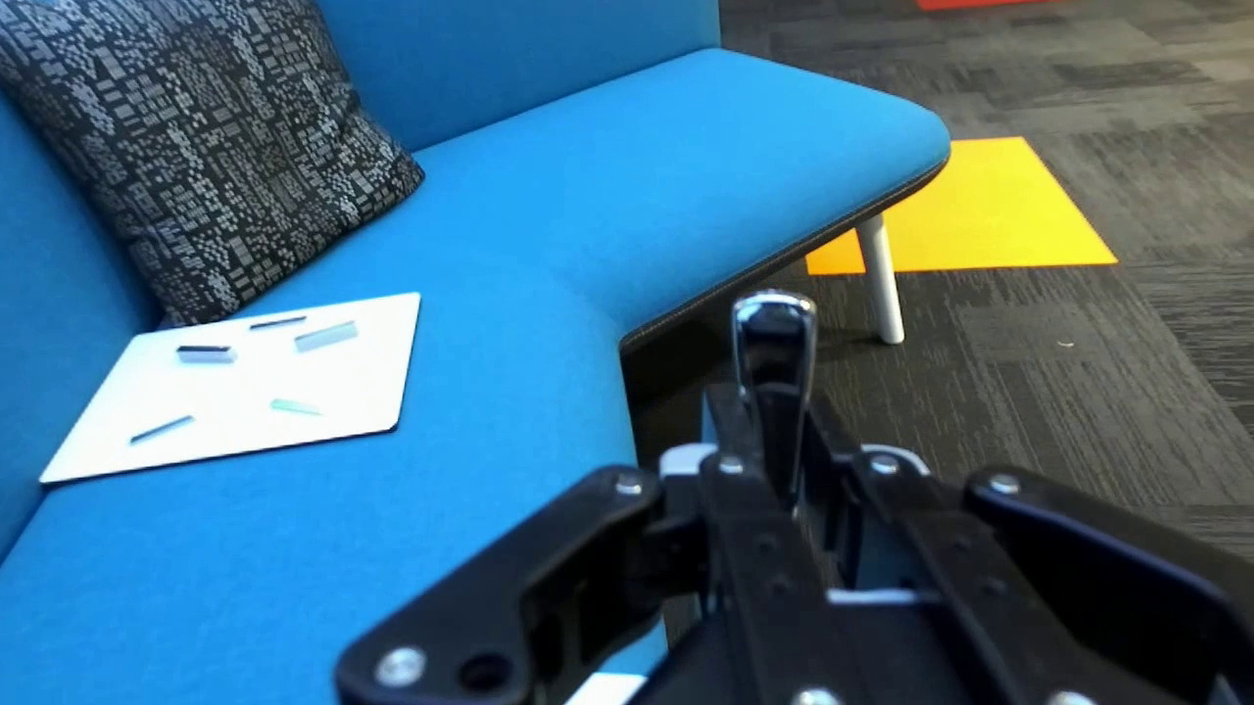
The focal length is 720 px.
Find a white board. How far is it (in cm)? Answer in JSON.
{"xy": [254, 381], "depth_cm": 68.7}
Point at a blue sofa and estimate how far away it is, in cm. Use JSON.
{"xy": [529, 392], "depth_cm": 64.5}
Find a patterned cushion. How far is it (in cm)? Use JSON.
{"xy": [210, 147], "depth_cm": 77.3}
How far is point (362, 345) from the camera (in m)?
0.713
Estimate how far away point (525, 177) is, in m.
0.991
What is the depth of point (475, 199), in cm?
94.9
